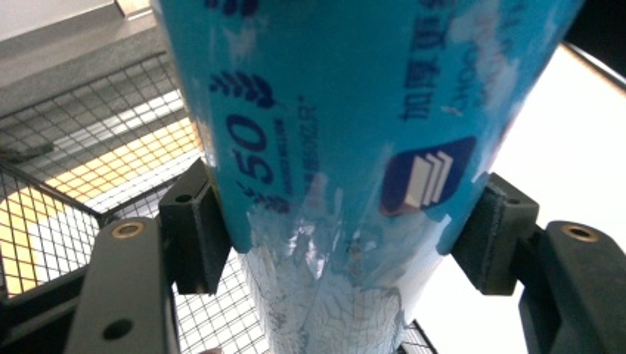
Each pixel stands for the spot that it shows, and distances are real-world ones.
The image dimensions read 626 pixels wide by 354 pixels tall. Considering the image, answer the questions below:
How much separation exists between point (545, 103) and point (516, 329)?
29.2 cm

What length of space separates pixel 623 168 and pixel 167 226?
0.509 m

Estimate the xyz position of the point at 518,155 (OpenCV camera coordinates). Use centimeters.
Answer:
(24.8, -2.6, 38.4)

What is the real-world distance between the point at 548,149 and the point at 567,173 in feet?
0.113

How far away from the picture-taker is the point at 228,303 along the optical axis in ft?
1.010

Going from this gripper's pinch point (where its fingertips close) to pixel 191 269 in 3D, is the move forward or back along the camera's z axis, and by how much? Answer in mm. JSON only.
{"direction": "back", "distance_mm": 32}

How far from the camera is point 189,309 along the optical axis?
30.6 centimetres

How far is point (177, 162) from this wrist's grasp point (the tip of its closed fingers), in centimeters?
30.1

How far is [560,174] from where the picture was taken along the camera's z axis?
0.374 m

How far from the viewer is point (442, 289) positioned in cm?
31.7

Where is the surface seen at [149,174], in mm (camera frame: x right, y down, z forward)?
(-182, -3, 357)

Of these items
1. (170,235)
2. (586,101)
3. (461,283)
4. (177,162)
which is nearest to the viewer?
(170,235)

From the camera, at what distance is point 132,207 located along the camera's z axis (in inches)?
13.57

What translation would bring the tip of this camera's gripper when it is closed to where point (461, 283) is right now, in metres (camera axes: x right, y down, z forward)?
(0.138, 0.105, 0.207)

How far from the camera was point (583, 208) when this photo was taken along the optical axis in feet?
1.169

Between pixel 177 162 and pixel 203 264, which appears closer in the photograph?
pixel 203 264

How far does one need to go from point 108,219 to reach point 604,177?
0.565m

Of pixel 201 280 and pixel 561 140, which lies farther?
pixel 561 140

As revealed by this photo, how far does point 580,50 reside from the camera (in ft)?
1.560

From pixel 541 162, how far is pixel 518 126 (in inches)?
2.12

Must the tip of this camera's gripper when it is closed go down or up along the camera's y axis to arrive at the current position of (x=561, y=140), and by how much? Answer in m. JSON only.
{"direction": "up", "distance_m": 0.047}

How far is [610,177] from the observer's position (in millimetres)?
375

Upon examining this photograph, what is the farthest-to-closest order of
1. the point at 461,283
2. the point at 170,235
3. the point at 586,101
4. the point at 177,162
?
the point at 586,101
the point at 177,162
the point at 461,283
the point at 170,235

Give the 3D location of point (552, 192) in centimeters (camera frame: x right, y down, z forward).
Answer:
(27.4, 1.7, 36.4)

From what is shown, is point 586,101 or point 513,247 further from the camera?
point 586,101

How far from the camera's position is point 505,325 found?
305mm

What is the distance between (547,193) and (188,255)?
16.20 inches
